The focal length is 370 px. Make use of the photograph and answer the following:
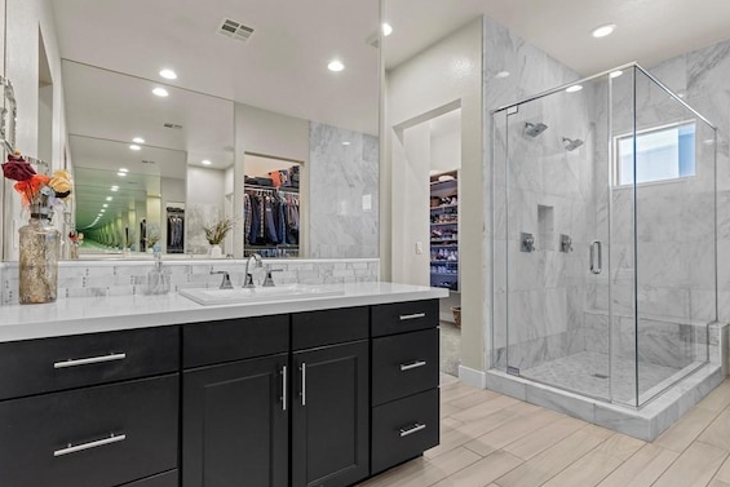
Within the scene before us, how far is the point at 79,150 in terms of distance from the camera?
1.69 meters

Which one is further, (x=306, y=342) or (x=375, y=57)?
(x=375, y=57)

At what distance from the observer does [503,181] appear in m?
3.20

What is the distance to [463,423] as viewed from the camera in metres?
2.41

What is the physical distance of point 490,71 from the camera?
314 centimetres

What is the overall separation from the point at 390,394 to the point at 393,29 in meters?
2.98

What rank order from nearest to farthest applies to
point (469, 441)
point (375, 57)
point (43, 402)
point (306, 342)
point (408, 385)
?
point (43, 402), point (306, 342), point (408, 385), point (469, 441), point (375, 57)

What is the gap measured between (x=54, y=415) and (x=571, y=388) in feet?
9.61

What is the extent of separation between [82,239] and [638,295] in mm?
3402

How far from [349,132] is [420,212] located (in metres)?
1.96

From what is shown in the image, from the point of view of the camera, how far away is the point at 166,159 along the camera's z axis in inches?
72.4

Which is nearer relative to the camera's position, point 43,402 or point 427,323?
point 43,402

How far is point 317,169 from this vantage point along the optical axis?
238 cm

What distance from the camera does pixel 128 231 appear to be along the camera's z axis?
1717mm

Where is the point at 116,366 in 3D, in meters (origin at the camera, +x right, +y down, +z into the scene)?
(-0.75, 0.37, 1.11)

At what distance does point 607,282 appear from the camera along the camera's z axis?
2.94m

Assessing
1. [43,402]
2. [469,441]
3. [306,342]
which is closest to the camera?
[43,402]

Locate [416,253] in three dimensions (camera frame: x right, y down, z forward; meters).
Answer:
(0.59, 0.12, 4.29)

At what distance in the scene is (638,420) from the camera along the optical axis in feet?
7.24

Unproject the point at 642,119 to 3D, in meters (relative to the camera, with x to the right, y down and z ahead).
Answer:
(2.00, -0.89, 2.75)

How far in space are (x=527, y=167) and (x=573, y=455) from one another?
2217 millimetres

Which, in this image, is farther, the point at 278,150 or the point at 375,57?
the point at 375,57

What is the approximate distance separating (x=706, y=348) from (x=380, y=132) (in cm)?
337
